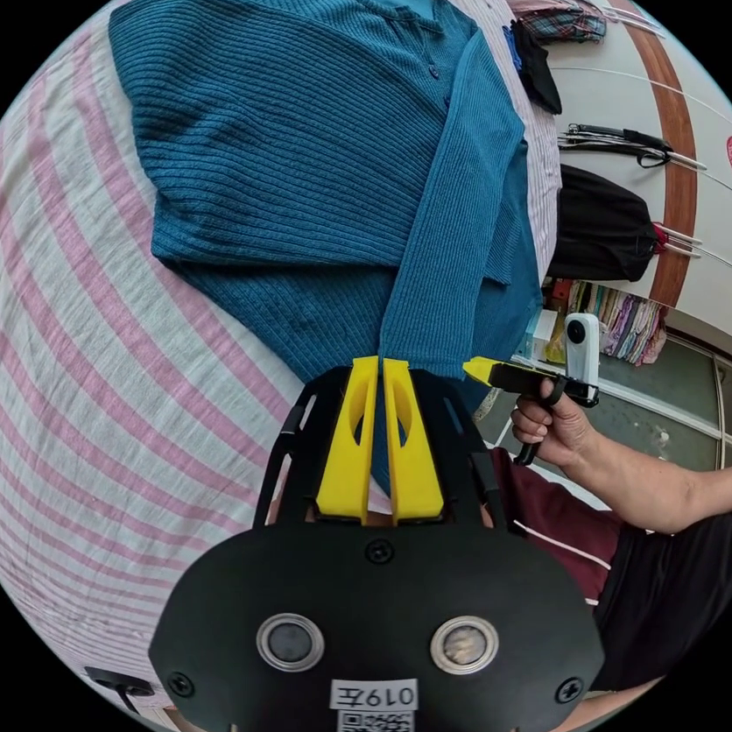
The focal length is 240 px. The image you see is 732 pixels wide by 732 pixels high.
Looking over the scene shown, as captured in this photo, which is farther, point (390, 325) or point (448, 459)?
point (390, 325)

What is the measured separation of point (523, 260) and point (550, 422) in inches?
14.05

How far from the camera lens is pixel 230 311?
0.404 ft

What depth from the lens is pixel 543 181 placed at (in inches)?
17.19

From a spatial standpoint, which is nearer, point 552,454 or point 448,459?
point 448,459

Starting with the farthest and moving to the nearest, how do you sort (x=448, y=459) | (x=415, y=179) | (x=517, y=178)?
(x=517, y=178) → (x=415, y=179) → (x=448, y=459)

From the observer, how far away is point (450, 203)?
7.73 inches

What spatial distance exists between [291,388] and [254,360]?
0.035 m

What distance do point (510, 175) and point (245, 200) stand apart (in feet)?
1.432

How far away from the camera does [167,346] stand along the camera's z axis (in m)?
0.109

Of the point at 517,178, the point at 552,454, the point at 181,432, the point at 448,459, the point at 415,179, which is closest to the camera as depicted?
the point at 448,459

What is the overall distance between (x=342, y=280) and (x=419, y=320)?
0.258ft

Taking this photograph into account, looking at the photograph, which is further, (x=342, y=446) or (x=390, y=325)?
(x=390, y=325)

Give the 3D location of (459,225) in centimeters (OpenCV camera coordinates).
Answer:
(9.3, -14.1, 21.2)

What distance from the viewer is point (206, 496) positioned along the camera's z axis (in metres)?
0.146

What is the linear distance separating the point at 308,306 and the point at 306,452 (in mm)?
101

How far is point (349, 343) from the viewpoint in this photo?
7.27 inches

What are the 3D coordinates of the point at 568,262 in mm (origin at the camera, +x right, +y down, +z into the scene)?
(1334, -677, 1188)

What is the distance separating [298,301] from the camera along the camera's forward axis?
0.143m

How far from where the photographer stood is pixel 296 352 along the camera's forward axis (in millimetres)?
151

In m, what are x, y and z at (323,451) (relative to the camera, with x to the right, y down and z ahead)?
(-0.014, 0.028, 0.077)

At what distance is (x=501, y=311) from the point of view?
39.5cm

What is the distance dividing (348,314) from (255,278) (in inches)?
2.95
